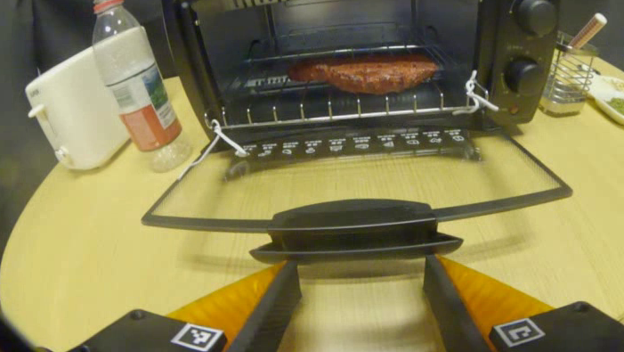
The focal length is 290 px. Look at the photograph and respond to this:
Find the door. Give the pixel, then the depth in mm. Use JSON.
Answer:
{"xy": [353, 217], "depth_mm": 141}

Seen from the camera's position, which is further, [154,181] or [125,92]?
[154,181]

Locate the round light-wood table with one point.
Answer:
[611,204]

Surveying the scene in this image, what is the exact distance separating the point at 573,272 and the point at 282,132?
0.29 m

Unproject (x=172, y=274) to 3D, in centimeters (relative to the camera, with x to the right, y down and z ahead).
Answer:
(-11.8, 9.6, 20.4)

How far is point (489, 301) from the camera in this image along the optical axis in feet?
0.29

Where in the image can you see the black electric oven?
[361,35]

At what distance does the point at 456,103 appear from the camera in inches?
9.79

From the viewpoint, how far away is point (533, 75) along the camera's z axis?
0.610 feet

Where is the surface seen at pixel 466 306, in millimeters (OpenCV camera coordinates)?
(57, 61, 89)

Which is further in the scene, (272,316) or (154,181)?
(154,181)

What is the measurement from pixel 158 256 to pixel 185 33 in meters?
0.23

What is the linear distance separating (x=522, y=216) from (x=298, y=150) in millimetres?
210

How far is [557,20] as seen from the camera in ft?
0.47

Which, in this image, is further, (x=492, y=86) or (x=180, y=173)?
(x=180, y=173)

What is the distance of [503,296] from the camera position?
0.09 meters

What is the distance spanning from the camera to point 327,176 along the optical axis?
26.3 cm

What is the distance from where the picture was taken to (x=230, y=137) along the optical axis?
282mm

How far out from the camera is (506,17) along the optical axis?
0.16 meters

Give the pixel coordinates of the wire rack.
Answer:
[344,110]

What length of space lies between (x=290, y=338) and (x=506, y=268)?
0.495 feet
